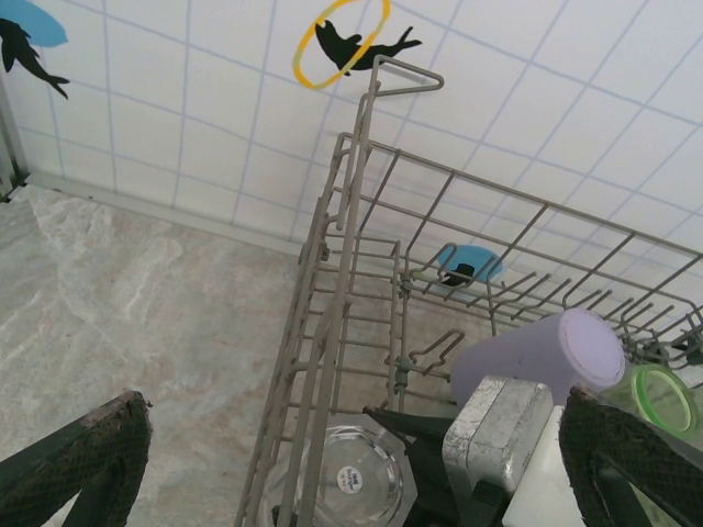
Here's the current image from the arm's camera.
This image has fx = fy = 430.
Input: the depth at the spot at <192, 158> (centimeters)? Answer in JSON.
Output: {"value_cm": 48.3}
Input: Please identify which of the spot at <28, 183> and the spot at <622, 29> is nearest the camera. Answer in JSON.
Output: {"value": "spot at <622, 29>"}
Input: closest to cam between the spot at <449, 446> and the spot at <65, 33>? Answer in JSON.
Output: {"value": "spot at <449, 446>"}
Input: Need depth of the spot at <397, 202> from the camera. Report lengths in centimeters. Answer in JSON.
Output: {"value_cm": 50.4}
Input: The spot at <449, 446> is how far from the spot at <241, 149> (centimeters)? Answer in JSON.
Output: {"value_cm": 40.3}
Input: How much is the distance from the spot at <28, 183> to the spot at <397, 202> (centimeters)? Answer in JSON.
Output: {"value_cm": 42.9}
